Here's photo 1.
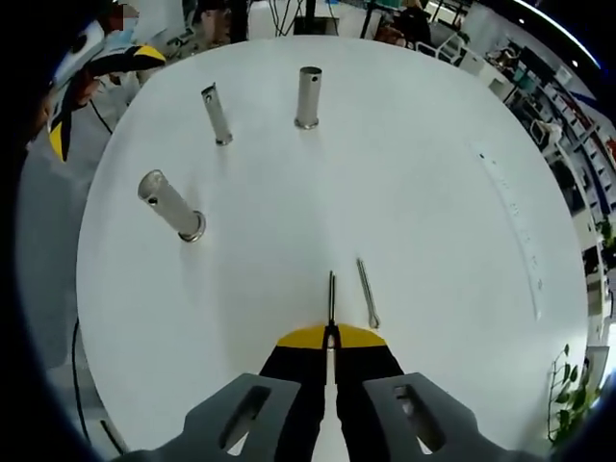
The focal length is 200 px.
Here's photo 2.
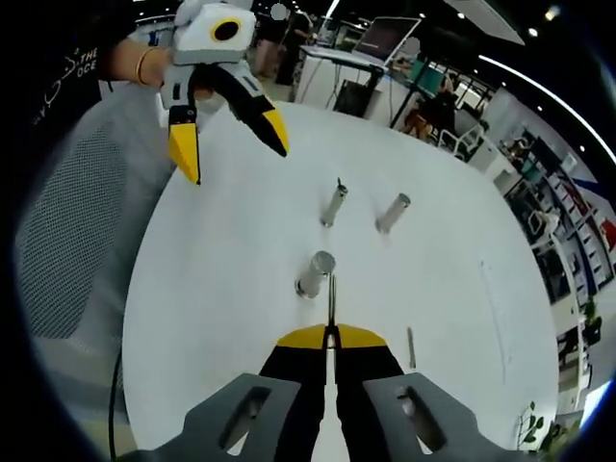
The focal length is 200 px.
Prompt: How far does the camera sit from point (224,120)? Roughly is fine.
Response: 353 millimetres

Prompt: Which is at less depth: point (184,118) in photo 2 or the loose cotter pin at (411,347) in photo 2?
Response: point (184,118) in photo 2

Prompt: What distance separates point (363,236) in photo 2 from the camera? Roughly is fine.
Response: 274 millimetres

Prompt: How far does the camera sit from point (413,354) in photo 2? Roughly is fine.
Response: 194 millimetres

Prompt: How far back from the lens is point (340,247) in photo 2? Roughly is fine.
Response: 254 millimetres

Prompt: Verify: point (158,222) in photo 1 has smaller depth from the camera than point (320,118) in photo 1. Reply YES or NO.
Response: YES

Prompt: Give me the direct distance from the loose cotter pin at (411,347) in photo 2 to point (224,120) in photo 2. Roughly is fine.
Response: 519 millimetres

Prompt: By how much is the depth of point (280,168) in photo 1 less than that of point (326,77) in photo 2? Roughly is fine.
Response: 1343 millimetres

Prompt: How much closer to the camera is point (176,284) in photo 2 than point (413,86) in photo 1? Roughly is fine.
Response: 101 millimetres

